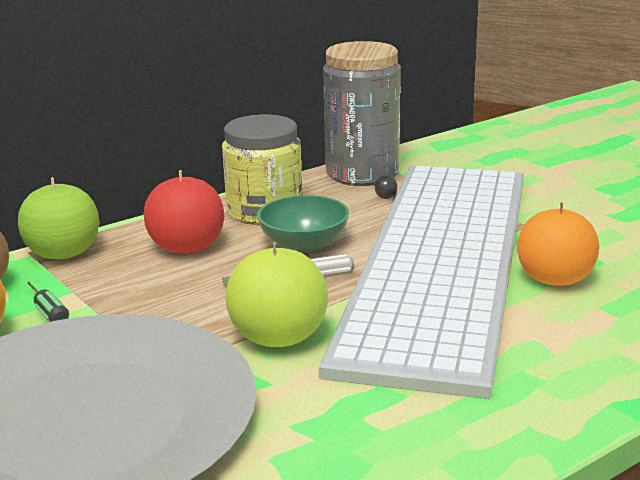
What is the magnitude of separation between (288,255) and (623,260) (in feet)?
1.126

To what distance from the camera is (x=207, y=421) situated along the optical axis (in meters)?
0.659

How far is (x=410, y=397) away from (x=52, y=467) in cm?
25.7

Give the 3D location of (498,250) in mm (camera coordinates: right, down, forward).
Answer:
(166, 10, 881)

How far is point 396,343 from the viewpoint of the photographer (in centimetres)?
73.6

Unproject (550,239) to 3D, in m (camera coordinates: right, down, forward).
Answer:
(0.198, 0.000, 0.815)

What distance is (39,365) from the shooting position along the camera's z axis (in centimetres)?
73.7

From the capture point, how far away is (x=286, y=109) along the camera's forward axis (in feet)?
4.966

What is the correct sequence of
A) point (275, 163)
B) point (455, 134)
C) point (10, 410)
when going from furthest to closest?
point (455, 134), point (275, 163), point (10, 410)

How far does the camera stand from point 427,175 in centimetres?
106.1

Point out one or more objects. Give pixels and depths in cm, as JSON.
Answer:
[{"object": "bowl", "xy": [303, 219], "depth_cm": 96.5}, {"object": "ball", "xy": [385, 187], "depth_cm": 102.4}]

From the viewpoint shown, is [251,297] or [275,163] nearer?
[251,297]

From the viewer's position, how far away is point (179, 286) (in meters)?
0.866

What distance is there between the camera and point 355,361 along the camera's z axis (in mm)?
720

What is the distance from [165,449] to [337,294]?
25.5 centimetres

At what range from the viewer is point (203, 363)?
725mm

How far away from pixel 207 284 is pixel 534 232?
0.974 ft

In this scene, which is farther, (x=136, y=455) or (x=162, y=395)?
(x=162, y=395)
